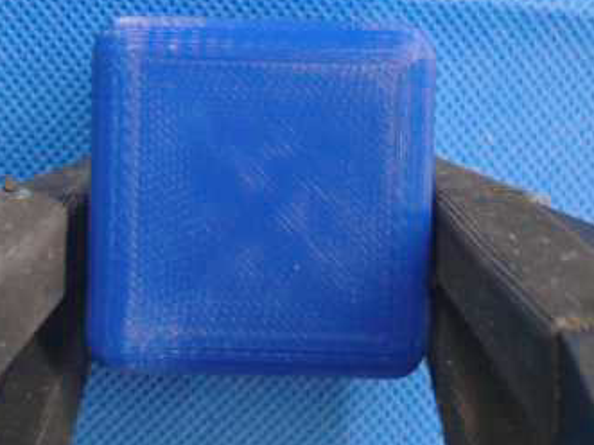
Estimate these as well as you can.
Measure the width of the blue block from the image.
0.039 meters
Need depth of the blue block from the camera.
0.130 meters
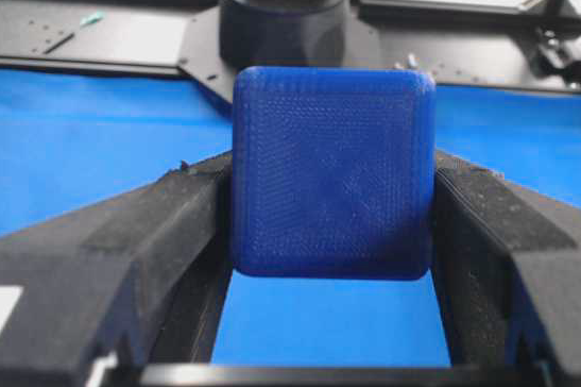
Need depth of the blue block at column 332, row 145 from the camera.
0.131 meters
